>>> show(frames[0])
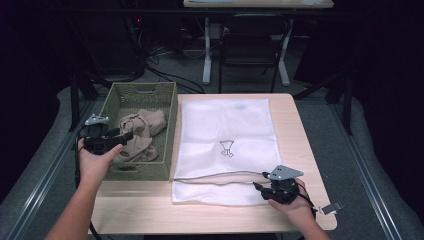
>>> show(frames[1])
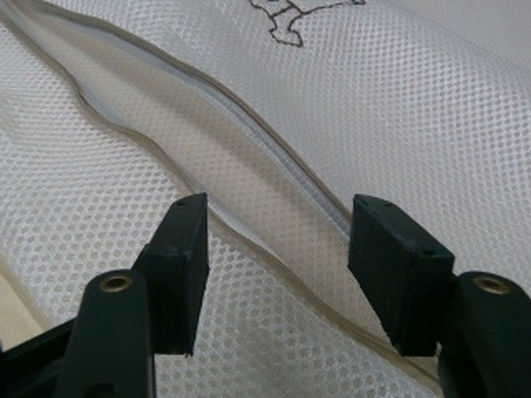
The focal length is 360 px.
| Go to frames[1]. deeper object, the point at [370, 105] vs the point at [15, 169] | the point at [370, 105] |
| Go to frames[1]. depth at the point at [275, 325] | 12.8 cm |
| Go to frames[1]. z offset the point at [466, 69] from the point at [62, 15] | 3.4 cm |
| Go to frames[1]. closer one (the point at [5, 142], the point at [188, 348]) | the point at [188, 348] |
